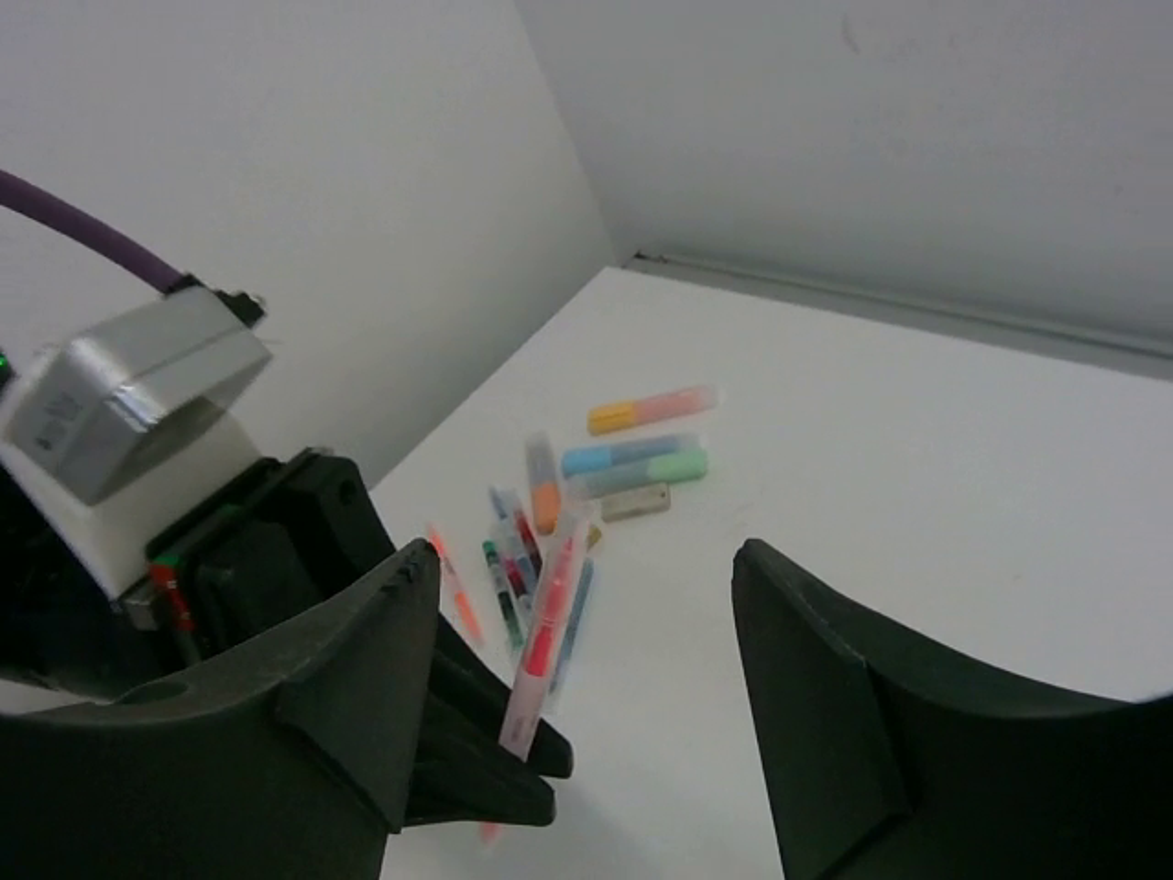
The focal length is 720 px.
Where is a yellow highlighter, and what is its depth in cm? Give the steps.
Location: (629, 413)
Opposite edges: (589, 422), (716, 396)
Span in the image = sqrt((716 - 589)^2 + (422 - 396)^2) = 130 px
Real span: about 11.3 cm
Distance from the camera = focal length * real span / span in the image = 720 * 11.3 / 130 = 62.6 cm
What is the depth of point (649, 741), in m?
0.44
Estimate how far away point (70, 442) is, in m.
0.15
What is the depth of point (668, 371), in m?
0.67
